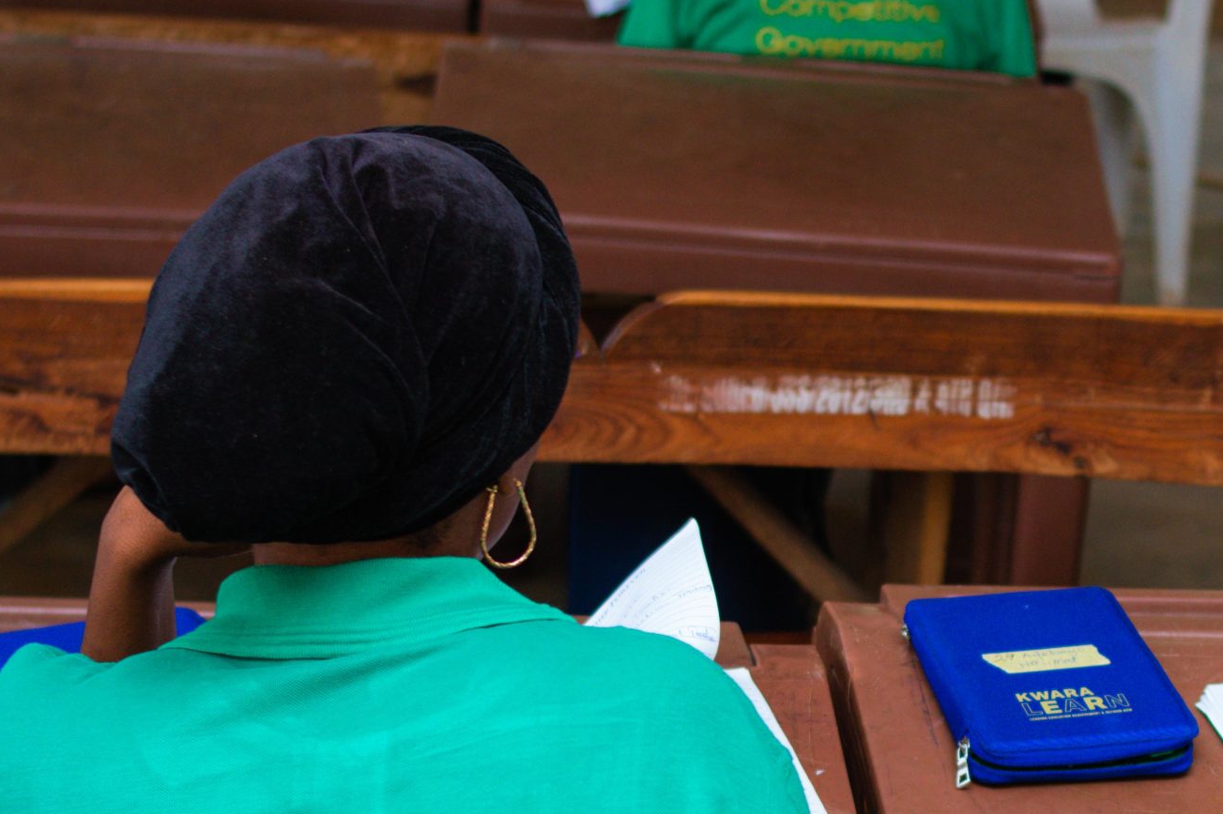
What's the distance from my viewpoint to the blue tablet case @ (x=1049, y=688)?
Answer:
259.0cm
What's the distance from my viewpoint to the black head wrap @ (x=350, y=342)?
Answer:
186.7cm
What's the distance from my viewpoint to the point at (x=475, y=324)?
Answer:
192.7cm
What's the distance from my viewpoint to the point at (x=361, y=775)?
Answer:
192.3cm
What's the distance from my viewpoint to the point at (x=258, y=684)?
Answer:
196.0cm
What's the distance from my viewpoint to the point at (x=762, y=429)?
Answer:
313.9cm
